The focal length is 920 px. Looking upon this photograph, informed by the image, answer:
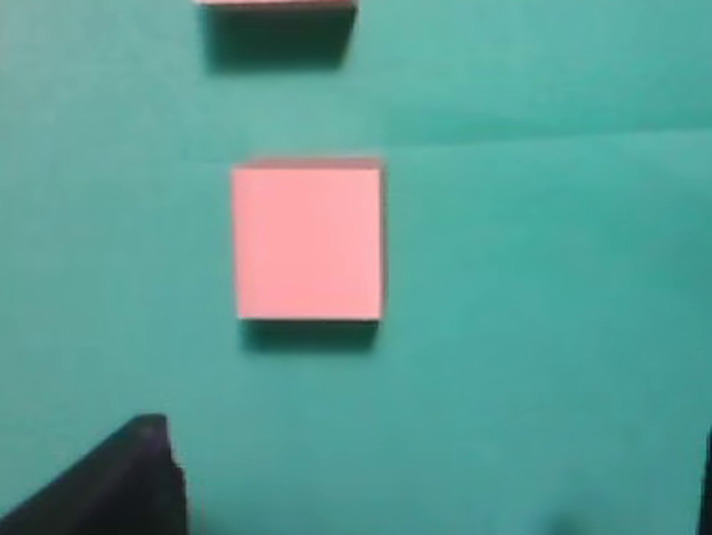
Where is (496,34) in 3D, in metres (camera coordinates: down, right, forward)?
(-0.054, 0.033, 0.210)

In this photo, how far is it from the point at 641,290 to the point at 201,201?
109 mm

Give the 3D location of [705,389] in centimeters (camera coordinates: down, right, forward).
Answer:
(3.1, 8.8, 22.9)

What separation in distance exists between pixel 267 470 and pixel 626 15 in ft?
0.457

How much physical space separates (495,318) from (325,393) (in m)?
0.045

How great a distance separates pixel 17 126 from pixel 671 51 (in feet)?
0.498

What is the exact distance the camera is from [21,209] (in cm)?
22.2

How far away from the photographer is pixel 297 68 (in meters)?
0.210

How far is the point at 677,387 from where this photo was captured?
0.230 metres

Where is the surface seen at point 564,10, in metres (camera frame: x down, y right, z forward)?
(-0.060, 0.048, 0.209)

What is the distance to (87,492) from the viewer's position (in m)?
0.098

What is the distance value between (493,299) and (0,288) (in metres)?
0.116

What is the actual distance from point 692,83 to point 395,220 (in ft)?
0.256

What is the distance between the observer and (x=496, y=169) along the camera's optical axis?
0.717ft

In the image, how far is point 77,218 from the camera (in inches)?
8.70

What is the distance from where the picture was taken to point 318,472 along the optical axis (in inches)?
9.14

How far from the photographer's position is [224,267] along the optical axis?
0.726 ft

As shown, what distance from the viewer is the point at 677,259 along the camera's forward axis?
0.223m
